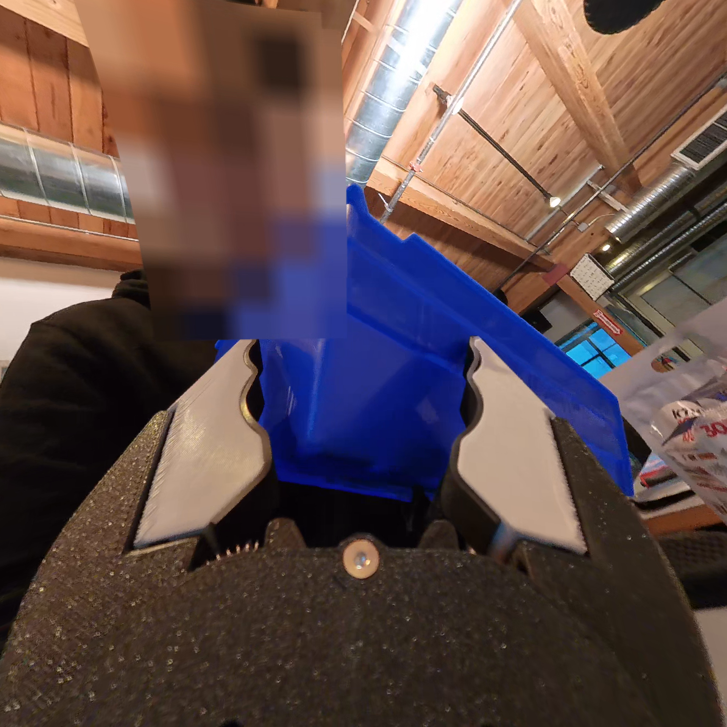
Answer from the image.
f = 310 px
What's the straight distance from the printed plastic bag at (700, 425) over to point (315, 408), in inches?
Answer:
15.6 inches
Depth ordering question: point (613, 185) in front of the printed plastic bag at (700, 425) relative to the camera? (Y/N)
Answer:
N
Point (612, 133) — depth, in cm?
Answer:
289.1 centimeters
